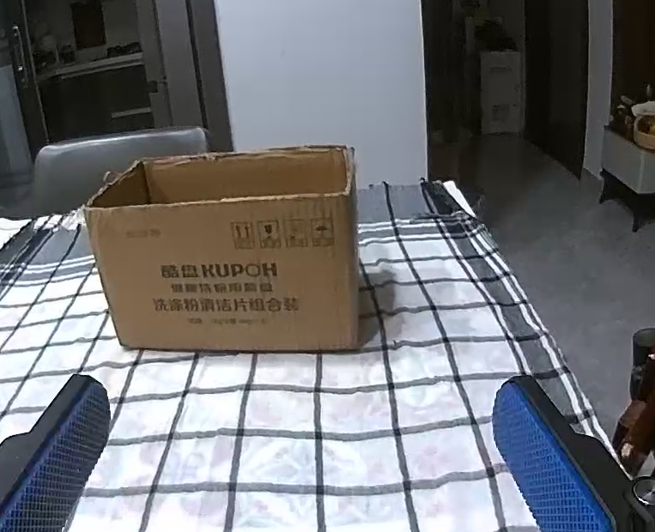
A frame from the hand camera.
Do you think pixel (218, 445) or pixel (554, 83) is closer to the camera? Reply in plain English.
That's pixel (218, 445).
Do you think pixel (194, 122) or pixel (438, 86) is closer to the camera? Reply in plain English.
That's pixel (194, 122).
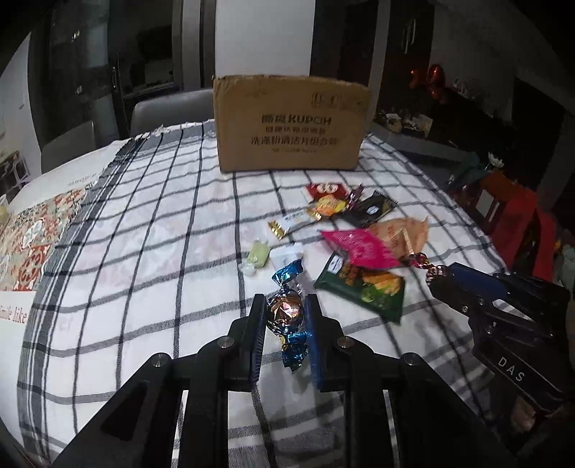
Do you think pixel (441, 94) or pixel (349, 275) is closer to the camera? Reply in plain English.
That's pixel (349, 275).
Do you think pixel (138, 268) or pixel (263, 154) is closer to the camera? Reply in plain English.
That's pixel (138, 268).
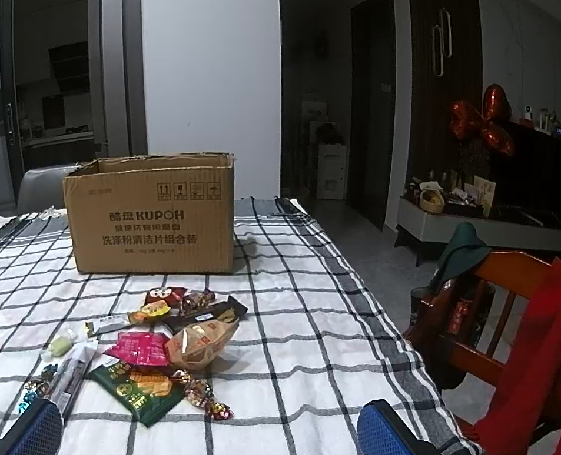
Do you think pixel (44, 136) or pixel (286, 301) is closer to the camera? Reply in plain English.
That's pixel (286, 301).
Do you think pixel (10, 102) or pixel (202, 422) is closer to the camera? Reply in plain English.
That's pixel (202, 422).
